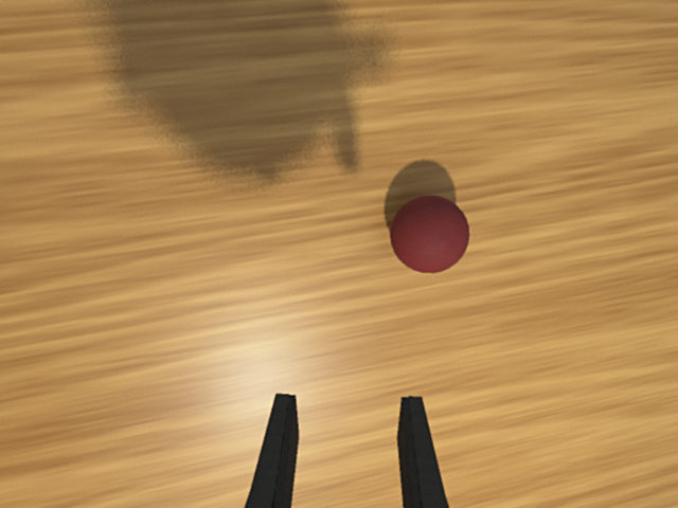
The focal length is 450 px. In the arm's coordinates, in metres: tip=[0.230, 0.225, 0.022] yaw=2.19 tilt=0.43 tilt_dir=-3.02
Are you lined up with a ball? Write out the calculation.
Ball: pixel (429, 234)
Spot straight below the gripper: (304, 298)
Offset right in the image ~ 0.054 m
Offset up in the image ~ 0.040 m
Image right, in the arm's axes = (cos(yaw), sin(yaw)) = (cos(2.19), sin(2.19)) = (-0.580, 0.814)
Image up, in the arm's axes = (-sin(yaw), cos(yaw)) = (-0.814, -0.580)
Move = offset right * image right + offset up * image up = 0.054 * (-0.580, 0.814) + 0.040 * (-0.814, -0.580) = (-0.064, 0.021) m
Target = tip + move = (0.230, 0.225) + (-0.064, 0.021) = (0.166, 0.246) m
Length of the move = sqrt((-0.064)**2 + 0.021**2) = 0.067 m
Lined up (within 0.02 m)? 0.067 >= 0.02, so no
